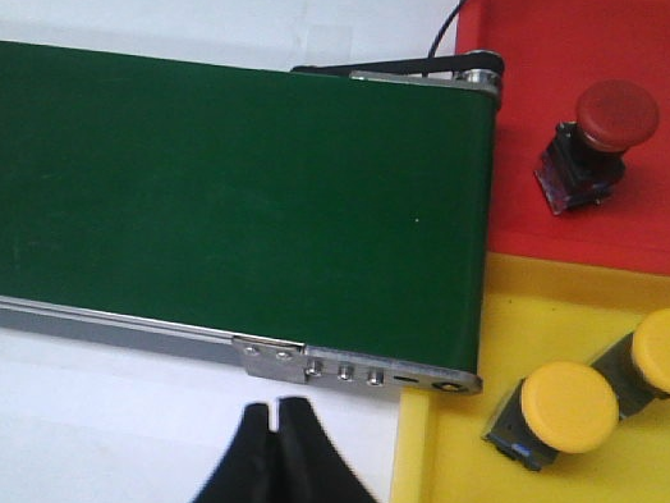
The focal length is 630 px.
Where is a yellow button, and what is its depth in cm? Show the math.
Location: (567, 398)
Opposite edges: (538, 436), (600, 375)
Size in pixels = √((600 - 538)² + (436 - 375)²) = 87 px
Physical size ≈ 3.7 cm
Depth = focal length × physical size / size in pixels = 630 × 3.7 / 87 = 26.8 cm
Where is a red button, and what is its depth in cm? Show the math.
Location: (618, 114)
Opposite edges: (580, 130), (652, 97)
Size in pixels = √((652 - 580)² + (130 - 97)²) = 79 px
Physical size ≈ 3.8 cm
Depth = focal length × physical size / size in pixels = 630 × 3.8 / 79 = 30.3 cm
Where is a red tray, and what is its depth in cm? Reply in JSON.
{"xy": [564, 37], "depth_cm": 41.8}
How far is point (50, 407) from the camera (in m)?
0.358
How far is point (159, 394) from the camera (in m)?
0.357
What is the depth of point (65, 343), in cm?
37.2
